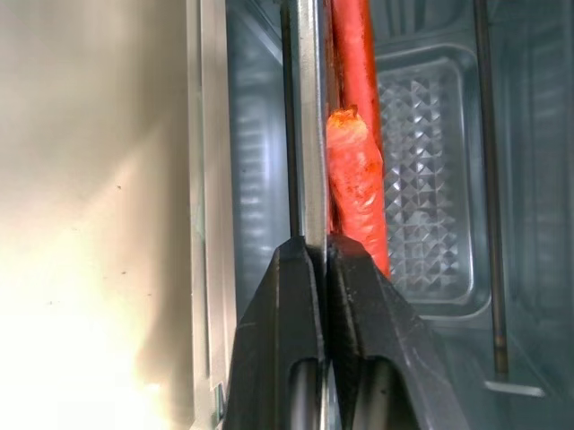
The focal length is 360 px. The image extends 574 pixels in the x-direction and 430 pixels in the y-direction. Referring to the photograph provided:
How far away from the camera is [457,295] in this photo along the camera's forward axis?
278 millimetres

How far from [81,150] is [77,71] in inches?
1.40

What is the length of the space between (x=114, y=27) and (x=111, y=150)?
6.4 cm

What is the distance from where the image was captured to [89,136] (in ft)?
0.530

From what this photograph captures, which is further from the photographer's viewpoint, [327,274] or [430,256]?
[430,256]

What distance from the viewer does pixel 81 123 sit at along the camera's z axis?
0.158 m

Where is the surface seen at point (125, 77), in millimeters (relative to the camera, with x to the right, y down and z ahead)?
(-82, -71, 182)

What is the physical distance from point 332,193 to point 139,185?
0.122 metres

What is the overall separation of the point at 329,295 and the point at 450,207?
24.4 centimetres

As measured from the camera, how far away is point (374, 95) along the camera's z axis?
113mm

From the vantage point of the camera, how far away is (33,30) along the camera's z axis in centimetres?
13.9

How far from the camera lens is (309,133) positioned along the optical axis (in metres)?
0.083

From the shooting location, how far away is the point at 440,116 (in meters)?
0.287

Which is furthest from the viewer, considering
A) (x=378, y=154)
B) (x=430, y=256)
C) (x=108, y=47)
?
(x=430, y=256)

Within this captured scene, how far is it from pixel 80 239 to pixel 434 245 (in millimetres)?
249

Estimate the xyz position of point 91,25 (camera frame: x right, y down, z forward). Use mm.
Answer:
(-90, -90, 166)

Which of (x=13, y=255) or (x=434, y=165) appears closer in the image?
(x=13, y=255)

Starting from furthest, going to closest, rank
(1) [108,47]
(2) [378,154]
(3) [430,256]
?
(3) [430,256] → (1) [108,47] → (2) [378,154]

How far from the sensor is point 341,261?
7.3 cm

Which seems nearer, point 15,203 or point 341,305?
point 341,305

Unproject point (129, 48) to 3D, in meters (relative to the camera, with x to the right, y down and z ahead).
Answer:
(-0.080, -0.087, 0.185)

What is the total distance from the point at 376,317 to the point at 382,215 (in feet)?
0.168

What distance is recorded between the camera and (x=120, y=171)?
17.6 cm
